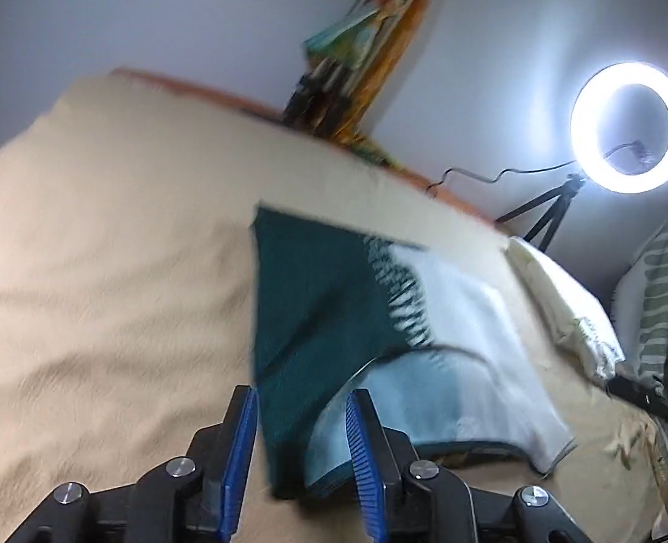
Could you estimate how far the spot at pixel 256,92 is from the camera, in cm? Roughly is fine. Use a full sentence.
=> Relative to the camera, the spot at pixel 256,92 sits at a depth of 48cm.
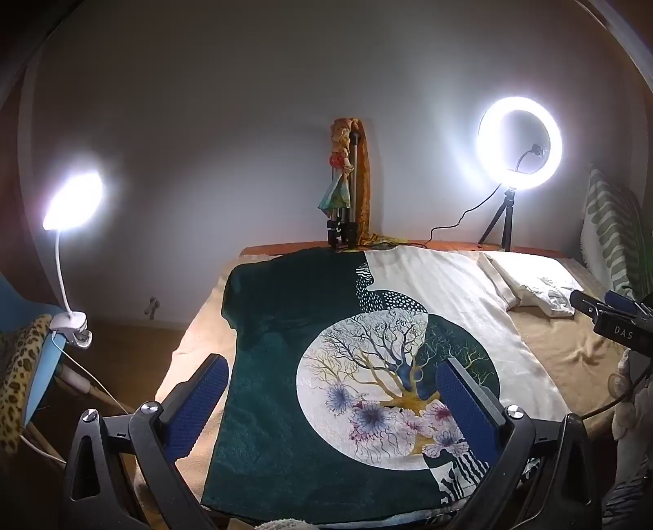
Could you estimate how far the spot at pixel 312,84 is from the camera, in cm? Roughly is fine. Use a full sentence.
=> Relative to the camera, the spot at pixel 312,84 sits at a depth of 46cm.
